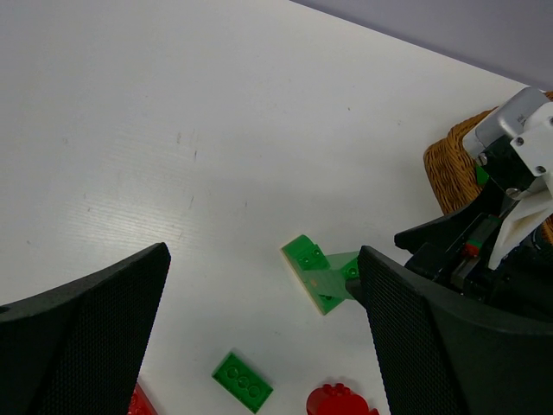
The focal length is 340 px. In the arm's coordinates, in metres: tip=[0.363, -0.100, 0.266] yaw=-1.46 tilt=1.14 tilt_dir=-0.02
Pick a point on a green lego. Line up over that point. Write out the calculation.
Green lego: pixel (233, 375)
Spot straight below the gripper: (213, 275)
Error right in the image ≈ 0.026 m
Error up in the image ≈ -0.107 m
Image right, in the arm's axes = (cos(yaw), sin(yaw)) = (cos(-1.46), sin(-1.46)) = (0.111, -0.994)
Image up, in the arm's axes = (-sin(yaw), cos(yaw)) = (0.994, 0.111)
Move = error right × image right + error up × image up = 0.026 × (0.111, -0.994) + (-0.107) × (0.994, 0.111) = (-0.103, -0.038) m
New position = tip + move = (0.363, -0.100) + (-0.103, -0.038) = (0.260, -0.138) m
Length of the move = √((-0.103)² + (-0.038)²) = 0.110 m
Lined up before the move (within 0.02 m)? 0.110 ≥ 0.02, so no
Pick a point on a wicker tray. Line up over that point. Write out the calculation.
Wicker tray: pixel (448, 164)
Spot straight below the gripper: (213, 275)
Error right in the image ≈ 0.294 m
Error up in the image ≈ 0.146 m
Image right, in the arm's axes = (cos(yaw), sin(yaw)) = (cos(-1.46), sin(-1.46)) = (0.111, -0.994)
Image up, in the arm's axes = (-sin(yaw), cos(yaw)) = (0.994, 0.111)
Move = error right × image right + error up × image up = 0.294 × (0.111, -0.994) + 0.146 × (0.994, 0.111) = (0.178, -0.276) m
New position = tip + move = (0.363, -0.100) + (0.178, -0.276) = (0.541, -0.376) m
Length of the move = √(0.178² + (-0.276)²) = 0.328 m
Lined up before the move (within 0.02 m)? 0.328 ≥ 0.02, so no
